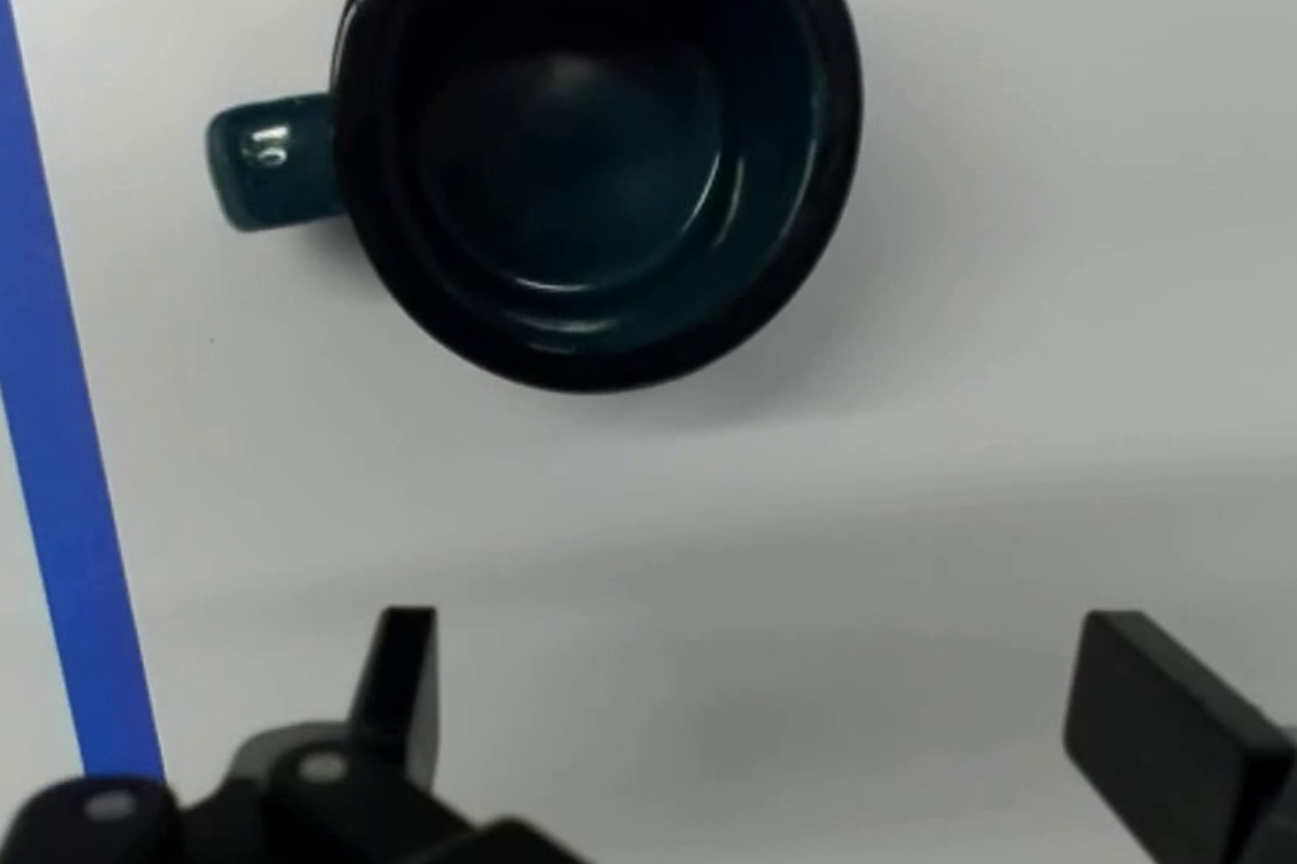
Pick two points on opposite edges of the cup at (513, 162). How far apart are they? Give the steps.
Physical span: about 12.9 cm
Edge pixels: (209, 162), (855, 162)
Span in pixels = 855 - 209 = 646 px
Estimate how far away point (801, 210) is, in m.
0.229
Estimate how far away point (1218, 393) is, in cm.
33.7
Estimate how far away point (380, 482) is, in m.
0.336
